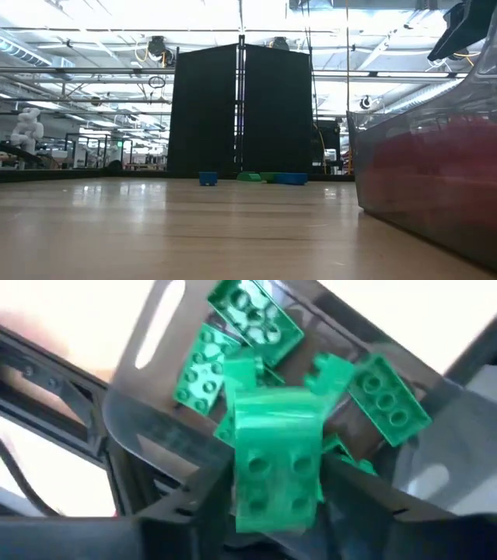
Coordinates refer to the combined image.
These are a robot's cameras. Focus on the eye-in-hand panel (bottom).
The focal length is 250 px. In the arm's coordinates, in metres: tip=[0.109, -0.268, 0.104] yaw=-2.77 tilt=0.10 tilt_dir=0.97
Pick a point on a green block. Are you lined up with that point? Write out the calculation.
Green block: pixel (277, 467)
Going straight down, the gripper lands at: (273, 466)
Offset right in the picture ≈ 0.001 m
Offset up in the picture ≈ 0.008 m
Picture right, in the arm's axes = (cos(yaw), sin(yaw)) = (cos(-2.77), sin(-2.77)) = (-0.932, -0.363)
Picture up, in the arm's axes = (-sin(yaw), cos(yaw)) = (0.363, -0.932)
Move = offset right × picture right + offset up × picture up = 0.001 × (-0.932, -0.363) + 0.008 × (0.363, -0.932) = (0.002, -0.008) m
Target = tip + move = (0.109, -0.268) + (0.002, -0.008) = (0.111, -0.276) m
Length of the move = √(0.002² + (-0.008)²) = 0.008 m
Lined up (within 0.02 m)? 0.008 < 0.02, so yes
